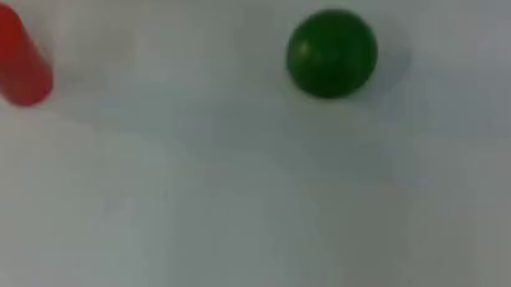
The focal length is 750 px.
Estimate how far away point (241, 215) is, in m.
0.381
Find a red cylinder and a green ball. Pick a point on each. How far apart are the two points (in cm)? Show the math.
Red cylinder: at (4, 55), depth ≈ 34.4 cm
Green ball: at (331, 51), depth ≈ 36.1 cm
Gap across the image ≈ 15.1 cm
Depth gap = 36.1 - 34.4 = 1.7 cm
Distance = √(gap across the image² + depth gap²) = √(15.1² + 1.7²) = 15.2 cm
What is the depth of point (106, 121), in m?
0.396
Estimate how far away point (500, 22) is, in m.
0.398
